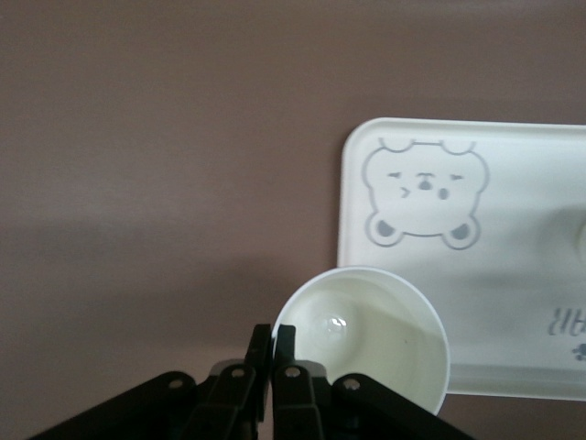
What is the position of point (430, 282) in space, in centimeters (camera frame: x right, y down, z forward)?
(11.2, 4.9, 29.4)

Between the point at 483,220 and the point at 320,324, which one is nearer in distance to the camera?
the point at 320,324

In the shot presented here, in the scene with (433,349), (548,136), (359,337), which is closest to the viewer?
(433,349)

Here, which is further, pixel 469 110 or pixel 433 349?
pixel 469 110

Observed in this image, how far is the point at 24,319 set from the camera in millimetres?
308

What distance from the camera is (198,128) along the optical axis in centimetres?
29.9

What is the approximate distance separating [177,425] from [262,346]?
4.2cm

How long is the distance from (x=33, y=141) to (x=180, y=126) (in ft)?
0.425

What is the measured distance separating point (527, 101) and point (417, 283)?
177 mm

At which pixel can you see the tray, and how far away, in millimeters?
(513, 183), 291 millimeters

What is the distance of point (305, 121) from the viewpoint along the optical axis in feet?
0.973

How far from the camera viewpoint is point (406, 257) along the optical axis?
294 mm

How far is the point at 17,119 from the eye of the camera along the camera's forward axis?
0.995 feet

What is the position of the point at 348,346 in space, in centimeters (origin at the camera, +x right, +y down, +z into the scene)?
(3.3, 7.8, 22.6)

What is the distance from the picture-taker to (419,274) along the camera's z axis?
11.58 inches

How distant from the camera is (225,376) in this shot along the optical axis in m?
0.117

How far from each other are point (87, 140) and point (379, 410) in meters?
0.312

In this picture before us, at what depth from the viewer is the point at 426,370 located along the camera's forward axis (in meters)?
0.179
